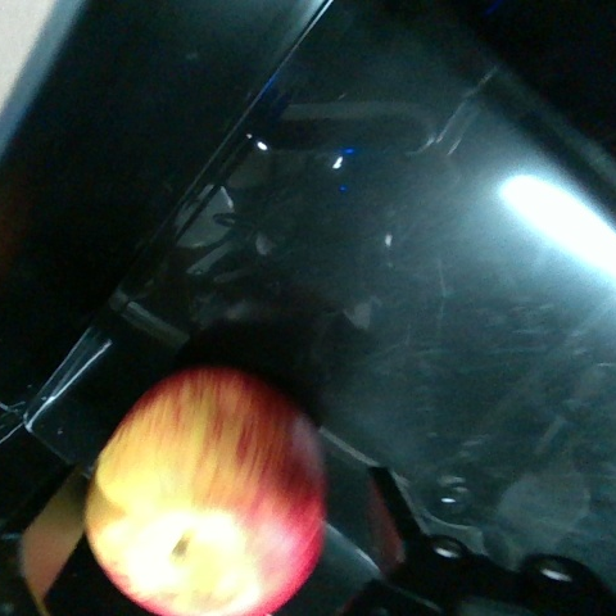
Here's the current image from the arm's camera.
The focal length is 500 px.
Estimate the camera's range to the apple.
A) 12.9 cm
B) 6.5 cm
A
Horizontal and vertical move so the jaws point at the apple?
0.2 cm left, then 1.8 cm up.
